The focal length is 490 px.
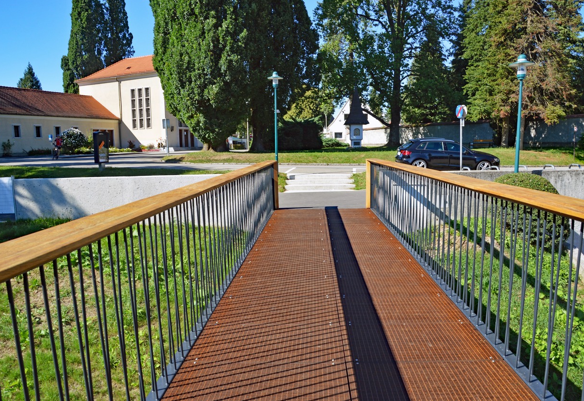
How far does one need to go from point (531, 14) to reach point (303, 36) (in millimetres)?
15378

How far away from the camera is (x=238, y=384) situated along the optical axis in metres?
3.07

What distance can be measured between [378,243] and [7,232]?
806 centimetres

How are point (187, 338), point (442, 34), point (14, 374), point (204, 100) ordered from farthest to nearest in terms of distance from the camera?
point (442, 34)
point (204, 100)
point (14, 374)
point (187, 338)

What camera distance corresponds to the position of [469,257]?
33.4 feet

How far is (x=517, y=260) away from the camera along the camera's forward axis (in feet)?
35.3

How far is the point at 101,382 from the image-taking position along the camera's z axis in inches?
195

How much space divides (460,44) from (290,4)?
56.2ft

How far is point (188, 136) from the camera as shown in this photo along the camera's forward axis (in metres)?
49.7

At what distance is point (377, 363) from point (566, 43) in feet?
120

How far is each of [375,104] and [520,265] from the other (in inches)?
1280

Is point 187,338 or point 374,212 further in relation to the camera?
point 374,212

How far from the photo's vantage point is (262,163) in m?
9.19

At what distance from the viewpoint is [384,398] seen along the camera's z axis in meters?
2.93

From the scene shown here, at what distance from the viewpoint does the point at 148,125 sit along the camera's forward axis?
48.3 metres

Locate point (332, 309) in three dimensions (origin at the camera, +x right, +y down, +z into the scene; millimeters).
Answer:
(361, 966, 4396)

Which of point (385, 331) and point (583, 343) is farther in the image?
point (583, 343)

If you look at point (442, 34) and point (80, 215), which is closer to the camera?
point (80, 215)

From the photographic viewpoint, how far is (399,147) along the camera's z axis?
20483mm

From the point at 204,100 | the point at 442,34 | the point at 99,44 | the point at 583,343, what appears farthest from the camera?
the point at 99,44

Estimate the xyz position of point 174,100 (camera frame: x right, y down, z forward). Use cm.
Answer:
(-799, -684, 3368)

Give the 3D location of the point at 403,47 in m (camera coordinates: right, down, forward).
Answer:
(8.76, -12.05, 38.99)

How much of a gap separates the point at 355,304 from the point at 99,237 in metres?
3.02
